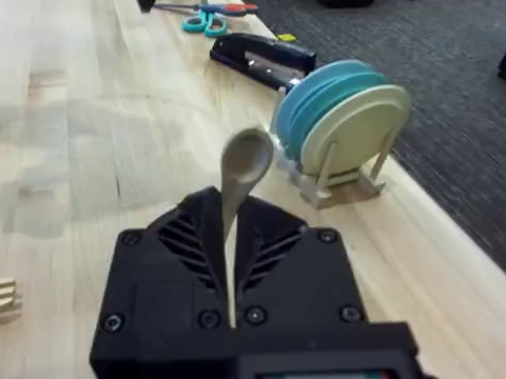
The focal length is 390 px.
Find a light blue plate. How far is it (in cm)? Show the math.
Pixel: (324, 99)
Edges: (287, 141), (367, 72)
Apparent span = √((367 - 287)² + (141 - 72)²) = 106 px
Real span ≈ 9.3 cm
Distance from the camera = focal length × real span / apparent span = 390 × 9.3 / 106 = 34.2 cm
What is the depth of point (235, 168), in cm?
20.1
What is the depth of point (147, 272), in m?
0.130
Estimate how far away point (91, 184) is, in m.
0.376
